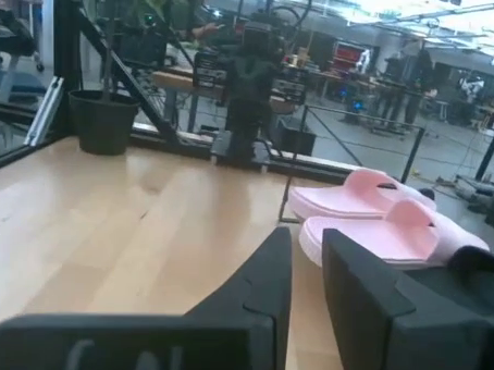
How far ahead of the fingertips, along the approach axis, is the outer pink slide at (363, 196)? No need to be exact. 40 cm
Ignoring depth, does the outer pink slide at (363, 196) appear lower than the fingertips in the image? no
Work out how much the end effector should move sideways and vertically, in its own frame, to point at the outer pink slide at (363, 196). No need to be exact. right 13 cm, down 13 cm
